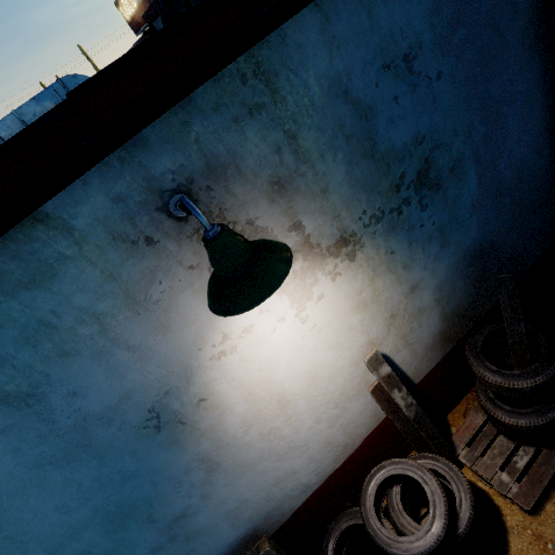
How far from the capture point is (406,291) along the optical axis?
3046 mm

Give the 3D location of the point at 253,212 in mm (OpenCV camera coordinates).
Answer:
(-140, -382, 2164)

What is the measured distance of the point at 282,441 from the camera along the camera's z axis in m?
2.98

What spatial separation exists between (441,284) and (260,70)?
2316 mm

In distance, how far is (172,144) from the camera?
6.02 ft

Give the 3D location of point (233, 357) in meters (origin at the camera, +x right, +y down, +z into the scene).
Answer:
(-0.29, 0.53, 2.47)

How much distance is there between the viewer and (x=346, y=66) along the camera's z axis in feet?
6.91

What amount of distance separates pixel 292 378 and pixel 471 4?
2807 millimetres

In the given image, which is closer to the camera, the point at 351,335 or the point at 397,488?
the point at 351,335

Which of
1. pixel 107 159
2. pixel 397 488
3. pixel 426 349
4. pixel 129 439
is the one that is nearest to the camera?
pixel 107 159

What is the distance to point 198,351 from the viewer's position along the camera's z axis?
2328 mm

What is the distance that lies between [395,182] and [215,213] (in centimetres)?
131

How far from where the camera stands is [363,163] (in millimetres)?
2402

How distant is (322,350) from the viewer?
2.83m

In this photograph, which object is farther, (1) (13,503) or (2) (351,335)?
(2) (351,335)

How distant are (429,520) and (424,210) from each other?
2.28 m

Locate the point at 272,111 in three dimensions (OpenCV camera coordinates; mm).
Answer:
(-23, -907, 2004)

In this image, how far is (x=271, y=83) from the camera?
6.39 ft

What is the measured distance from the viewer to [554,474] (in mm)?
3271

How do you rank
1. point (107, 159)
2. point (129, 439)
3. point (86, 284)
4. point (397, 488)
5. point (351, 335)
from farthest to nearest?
point (397, 488) → point (351, 335) → point (129, 439) → point (86, 284) → point (107, 159)

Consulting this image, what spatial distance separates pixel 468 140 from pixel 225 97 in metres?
1.93

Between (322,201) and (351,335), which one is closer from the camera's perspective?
(322,201)

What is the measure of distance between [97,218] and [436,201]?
2365 mm
